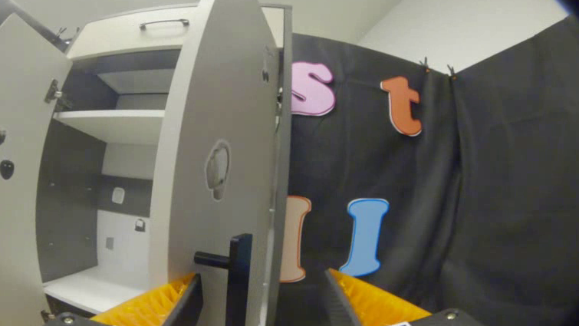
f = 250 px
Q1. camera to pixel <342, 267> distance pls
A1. about 75.8 cm

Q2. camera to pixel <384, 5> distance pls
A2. about 138.6 cm

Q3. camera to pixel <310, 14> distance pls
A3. about 160.2 cm

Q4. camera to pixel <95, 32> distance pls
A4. about 36.1 cm

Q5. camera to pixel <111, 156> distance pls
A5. about 59.4 cm

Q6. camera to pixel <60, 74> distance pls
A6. about 31.2 cm

